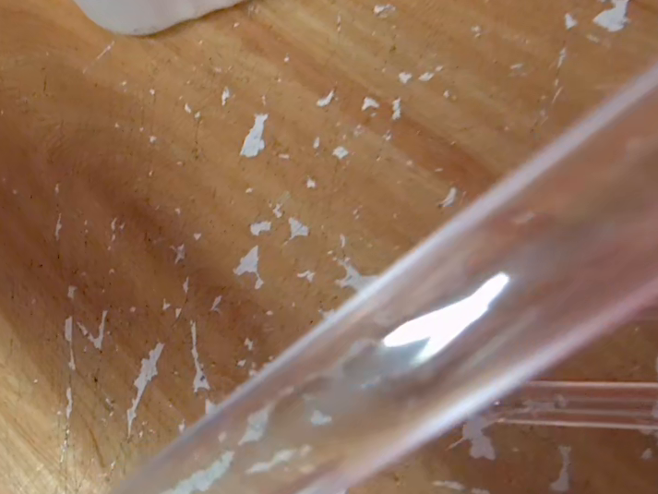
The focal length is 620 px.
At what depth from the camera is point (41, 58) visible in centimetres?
30.3

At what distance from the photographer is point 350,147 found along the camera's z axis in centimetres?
27.7

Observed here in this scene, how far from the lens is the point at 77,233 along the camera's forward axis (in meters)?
0.274

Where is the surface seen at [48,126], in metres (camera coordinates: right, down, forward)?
(-0.140, -0.058, 0.291)

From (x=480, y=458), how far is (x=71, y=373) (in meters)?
0.165

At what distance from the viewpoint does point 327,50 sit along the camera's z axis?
0.290 meters

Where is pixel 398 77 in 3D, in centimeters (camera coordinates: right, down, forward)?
(2.5, -6.6, 28.4)

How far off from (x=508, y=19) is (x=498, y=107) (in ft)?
0.119

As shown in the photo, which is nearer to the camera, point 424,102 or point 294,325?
point 294,325

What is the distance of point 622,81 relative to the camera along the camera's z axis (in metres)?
0.276

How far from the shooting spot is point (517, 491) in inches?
9.31

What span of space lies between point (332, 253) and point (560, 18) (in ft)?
0.405

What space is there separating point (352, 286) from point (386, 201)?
3.5cm

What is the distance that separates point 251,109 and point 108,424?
0.145 m

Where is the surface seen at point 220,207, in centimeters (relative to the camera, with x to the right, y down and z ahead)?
(-4.9, -1.6, 27.3)

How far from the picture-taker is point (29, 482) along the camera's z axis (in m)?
0.242

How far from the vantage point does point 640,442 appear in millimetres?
240

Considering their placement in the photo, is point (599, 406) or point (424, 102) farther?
point (424, 102)

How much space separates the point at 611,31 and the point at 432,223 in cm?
9.5

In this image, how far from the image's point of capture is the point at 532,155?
0.271 meters
